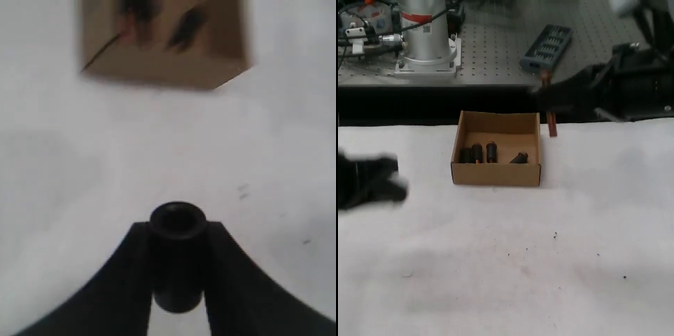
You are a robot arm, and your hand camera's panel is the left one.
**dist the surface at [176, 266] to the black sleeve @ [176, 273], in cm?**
Approximately 0.3 cm

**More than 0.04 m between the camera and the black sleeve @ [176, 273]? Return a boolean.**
True

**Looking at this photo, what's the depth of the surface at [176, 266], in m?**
Approximately 0.105 m

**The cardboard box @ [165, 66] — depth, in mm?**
Approximately 321 mm

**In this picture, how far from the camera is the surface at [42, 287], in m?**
Approximately 0.242 m

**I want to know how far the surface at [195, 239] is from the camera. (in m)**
Approximately 0.101 m

